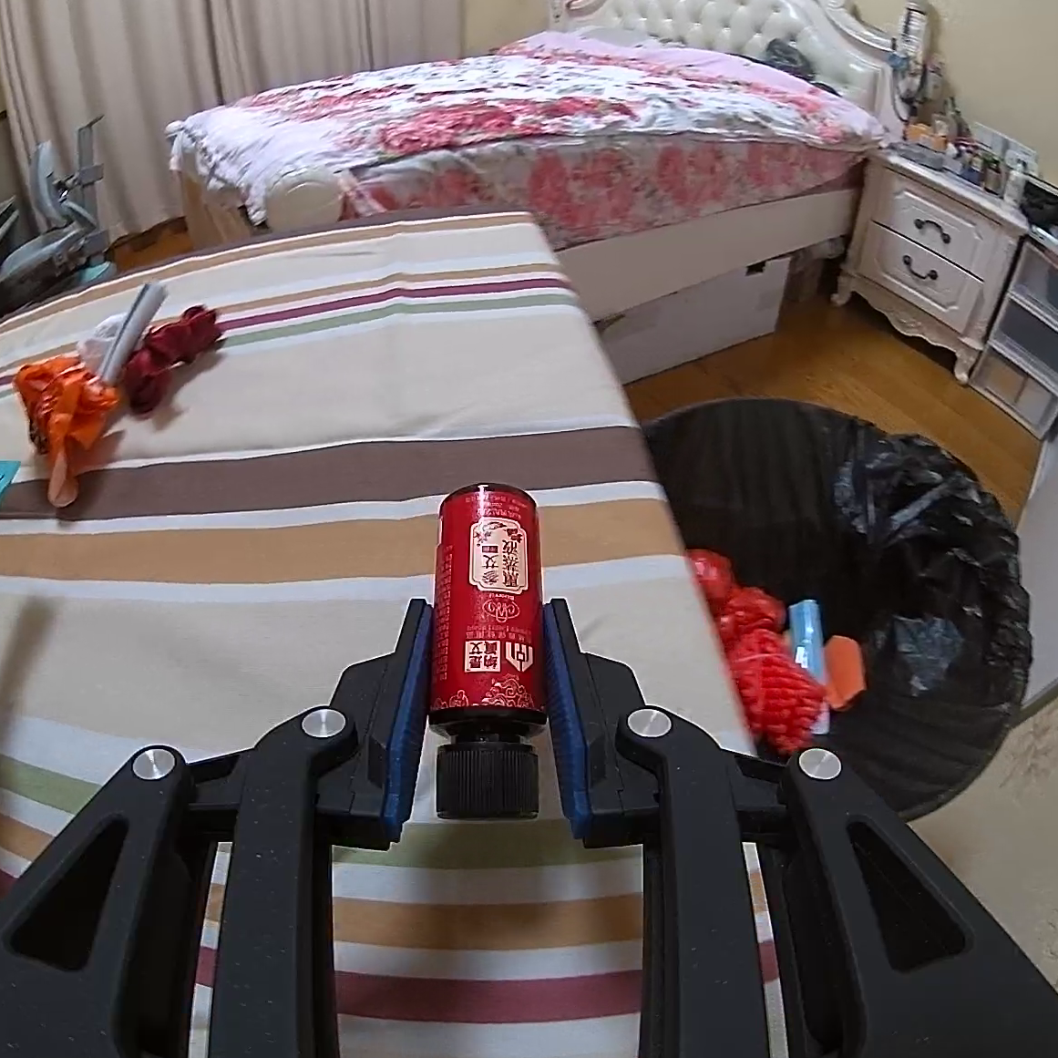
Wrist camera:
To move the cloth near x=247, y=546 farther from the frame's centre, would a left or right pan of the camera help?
right
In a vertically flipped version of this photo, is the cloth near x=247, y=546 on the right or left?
left
